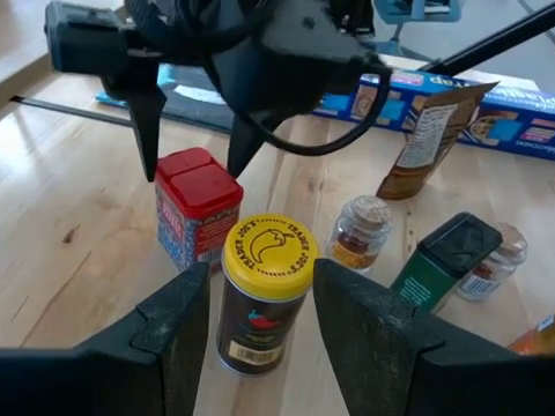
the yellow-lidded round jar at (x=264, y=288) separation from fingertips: 7.0 centimeters
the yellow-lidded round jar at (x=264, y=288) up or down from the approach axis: down
